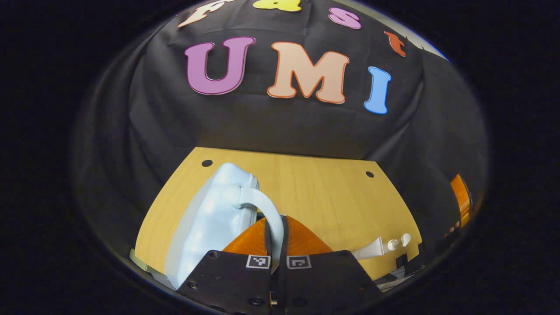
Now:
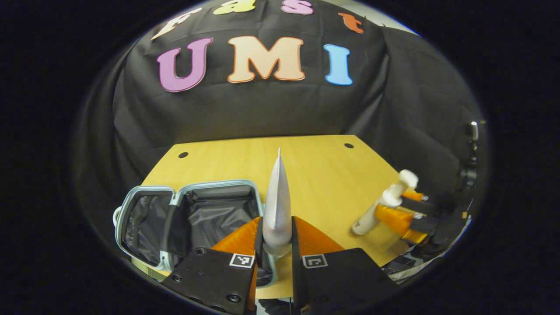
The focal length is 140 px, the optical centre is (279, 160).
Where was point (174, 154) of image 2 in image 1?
[197, 159]
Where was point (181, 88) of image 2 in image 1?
[212, 92]
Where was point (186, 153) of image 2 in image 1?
[210, 161]
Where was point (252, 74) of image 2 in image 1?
[293, 90]
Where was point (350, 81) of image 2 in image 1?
[385, 110]
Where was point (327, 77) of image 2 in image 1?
[365, 103]
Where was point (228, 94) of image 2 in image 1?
[263, 107]
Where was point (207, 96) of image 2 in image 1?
[240, 106]
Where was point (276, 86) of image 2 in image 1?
[314, 107]
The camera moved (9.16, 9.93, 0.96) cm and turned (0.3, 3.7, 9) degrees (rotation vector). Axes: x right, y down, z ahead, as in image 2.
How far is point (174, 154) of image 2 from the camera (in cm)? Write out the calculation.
In image 1: (197, 159)
Lens distortion: too large to triangulate
Estimated depth ≈ 56.8 cm
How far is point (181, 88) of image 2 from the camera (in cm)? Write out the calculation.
In image 1: (212, 92)
Lens distortion: too large to triangulate
Estimated depth ≈ 44.0 cm
